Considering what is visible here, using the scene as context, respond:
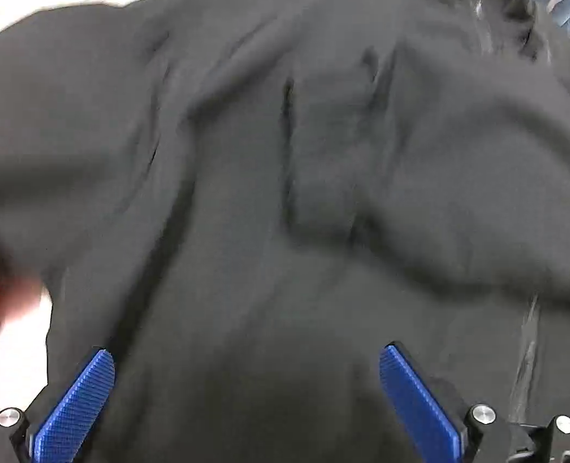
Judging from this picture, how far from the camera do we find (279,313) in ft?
0.529

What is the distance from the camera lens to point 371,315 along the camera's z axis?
16.5 cm

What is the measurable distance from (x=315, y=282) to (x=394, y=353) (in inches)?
2.96

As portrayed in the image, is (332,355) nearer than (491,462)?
No

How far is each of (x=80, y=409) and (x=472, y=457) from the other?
0.103 metres

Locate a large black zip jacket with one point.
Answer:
[248,188]

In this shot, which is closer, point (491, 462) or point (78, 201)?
point (491, 462)

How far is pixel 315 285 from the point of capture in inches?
6.69

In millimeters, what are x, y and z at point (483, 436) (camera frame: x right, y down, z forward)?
(48, 46, 56)

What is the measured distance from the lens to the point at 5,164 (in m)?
0.126

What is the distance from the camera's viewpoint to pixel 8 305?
0.566 feet

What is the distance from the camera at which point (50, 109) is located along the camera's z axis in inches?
5.59

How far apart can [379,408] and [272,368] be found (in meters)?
0.061

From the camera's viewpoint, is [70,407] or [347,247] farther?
[347,247]

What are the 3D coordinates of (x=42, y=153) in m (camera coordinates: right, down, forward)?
(-0.125, -0.043, 0.137)

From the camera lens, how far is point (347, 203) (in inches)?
7.00

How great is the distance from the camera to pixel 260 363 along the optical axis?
0.151m

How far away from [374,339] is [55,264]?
172 millimetres
